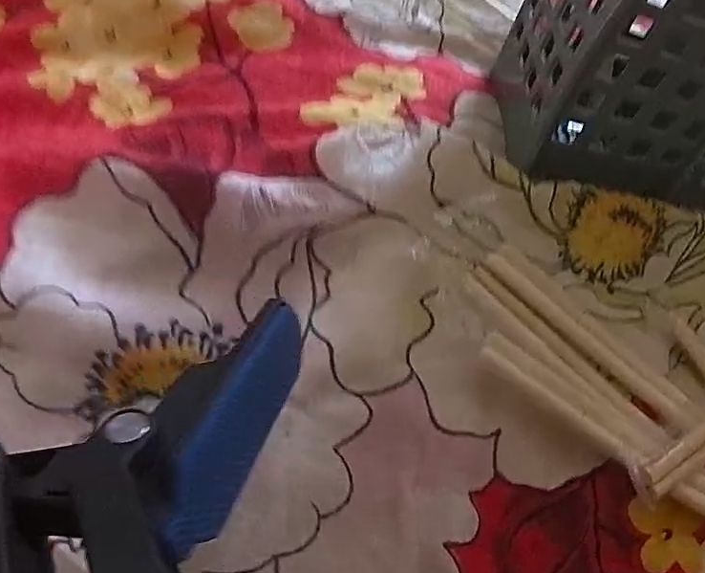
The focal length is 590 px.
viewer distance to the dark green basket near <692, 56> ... 14 cm.
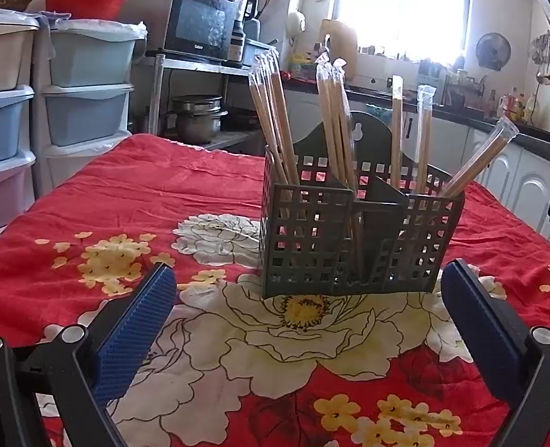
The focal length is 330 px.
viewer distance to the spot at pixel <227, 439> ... 15 cm.
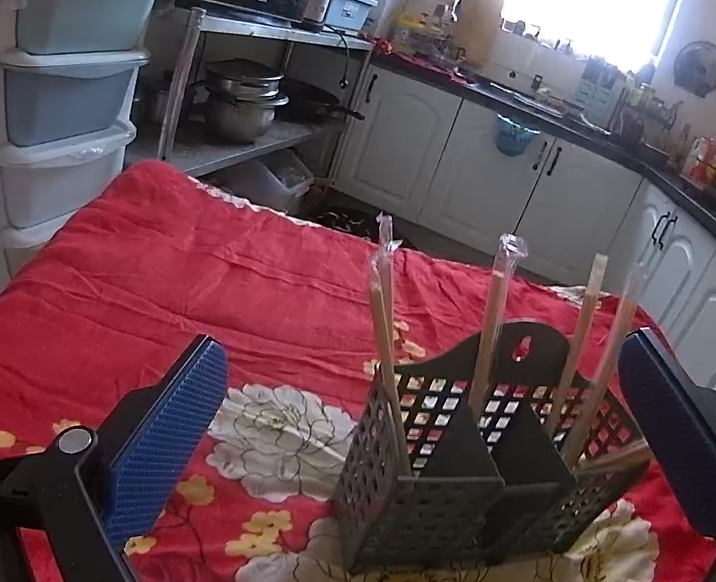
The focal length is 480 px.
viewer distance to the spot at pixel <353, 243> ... 65 cm.
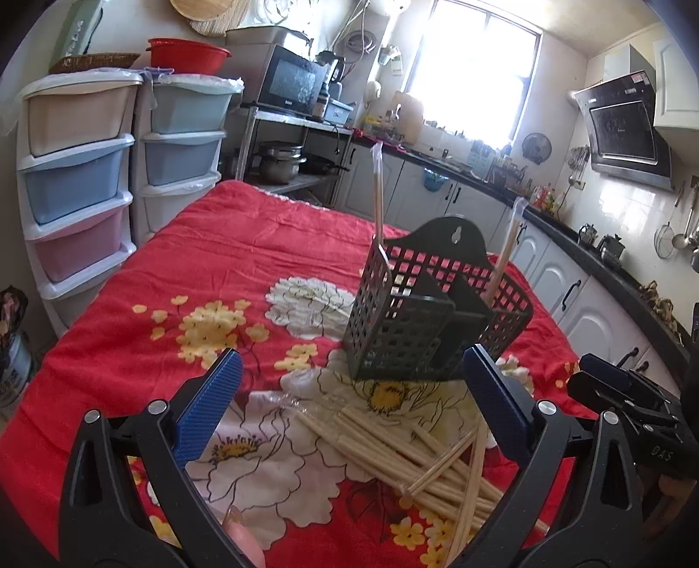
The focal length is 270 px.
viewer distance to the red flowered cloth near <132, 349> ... 19 cm.
